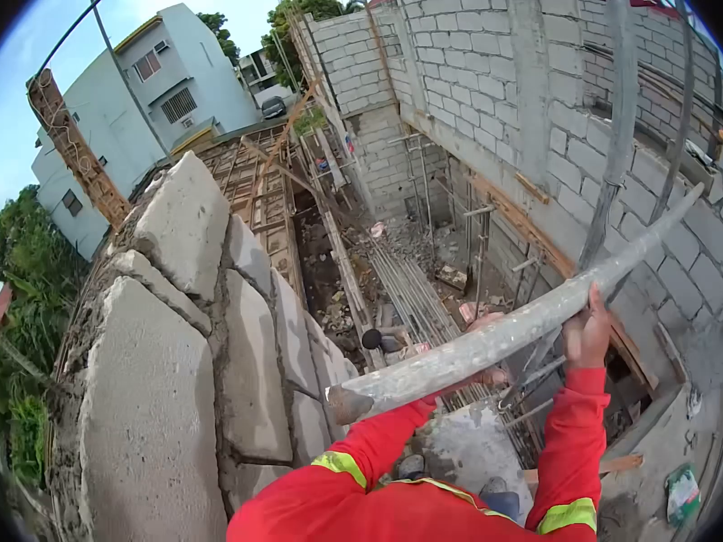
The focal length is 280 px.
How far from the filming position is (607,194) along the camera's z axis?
37.5cm

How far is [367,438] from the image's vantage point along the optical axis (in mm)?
320

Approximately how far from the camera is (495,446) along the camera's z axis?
3.321 feet

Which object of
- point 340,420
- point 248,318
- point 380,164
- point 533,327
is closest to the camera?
point 340,420

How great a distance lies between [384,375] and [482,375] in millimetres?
142

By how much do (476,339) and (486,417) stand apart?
114.3 cm

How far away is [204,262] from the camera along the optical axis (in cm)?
45.7

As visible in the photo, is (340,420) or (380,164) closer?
(340,420)

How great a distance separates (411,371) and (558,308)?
217 mm

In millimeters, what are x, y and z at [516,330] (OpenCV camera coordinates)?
(184, 70, 286)

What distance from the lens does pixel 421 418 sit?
1.176 feet

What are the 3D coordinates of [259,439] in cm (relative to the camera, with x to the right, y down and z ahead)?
(-16.7, 27.4, 37.1)

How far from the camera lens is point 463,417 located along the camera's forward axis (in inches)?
44.58

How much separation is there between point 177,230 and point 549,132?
2.29 m

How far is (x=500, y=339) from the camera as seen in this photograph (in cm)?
28.5

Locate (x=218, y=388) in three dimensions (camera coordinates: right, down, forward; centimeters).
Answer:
(-21.2, 17.3, 34.5)

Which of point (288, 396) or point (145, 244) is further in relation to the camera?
point (288, 396)

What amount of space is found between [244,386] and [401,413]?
0.27 m

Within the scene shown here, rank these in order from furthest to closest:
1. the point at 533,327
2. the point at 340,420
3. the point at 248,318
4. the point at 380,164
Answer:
the point at 380,164
the point at 248,318
the point at 533,327
the point at 340,420

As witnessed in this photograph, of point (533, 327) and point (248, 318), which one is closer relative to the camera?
point (533, 327)

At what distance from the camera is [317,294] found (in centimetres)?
648.7

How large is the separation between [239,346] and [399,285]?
5433mm

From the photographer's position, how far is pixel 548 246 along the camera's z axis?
2.16 metres
